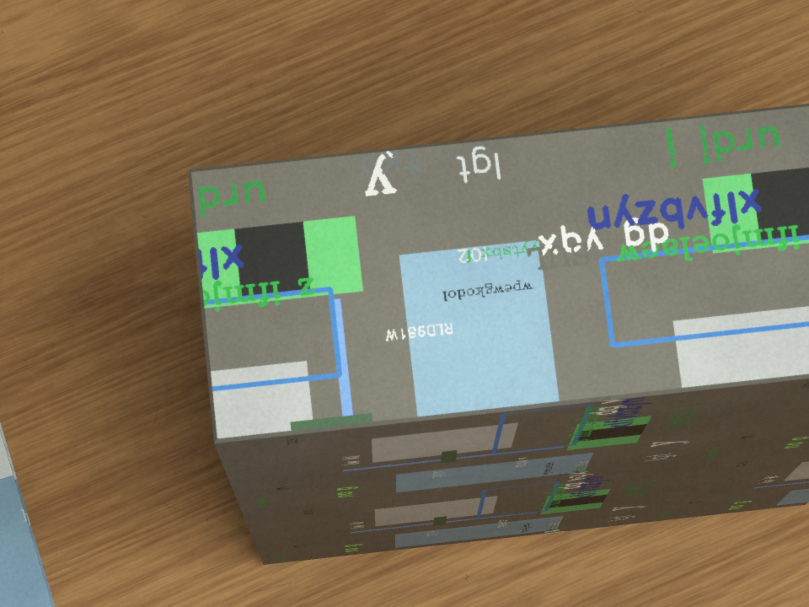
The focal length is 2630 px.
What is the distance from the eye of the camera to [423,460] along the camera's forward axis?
0.59 metres

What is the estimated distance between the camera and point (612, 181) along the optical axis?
21.66 inches

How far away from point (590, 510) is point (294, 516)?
0.309 ft

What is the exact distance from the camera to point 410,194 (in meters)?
0.55

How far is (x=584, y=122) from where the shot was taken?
0.78 m

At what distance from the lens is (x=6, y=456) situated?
2.444ft

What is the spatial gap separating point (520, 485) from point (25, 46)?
0.23 m

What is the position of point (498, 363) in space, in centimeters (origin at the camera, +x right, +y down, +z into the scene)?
(1.9, 1.2, 54.2)

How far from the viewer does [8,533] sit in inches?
29.15

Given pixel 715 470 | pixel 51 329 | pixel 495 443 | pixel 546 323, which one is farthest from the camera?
pixel 51 329

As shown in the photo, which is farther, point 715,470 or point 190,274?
point 190,274

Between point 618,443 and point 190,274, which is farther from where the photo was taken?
point 190,274

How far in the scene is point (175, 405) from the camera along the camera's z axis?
758mm

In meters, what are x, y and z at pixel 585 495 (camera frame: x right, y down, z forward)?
(0.047, 0.050, 0.679)

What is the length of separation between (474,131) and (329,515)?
0.16 m

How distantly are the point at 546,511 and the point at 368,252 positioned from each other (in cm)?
17.5

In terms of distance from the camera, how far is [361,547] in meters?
0.73
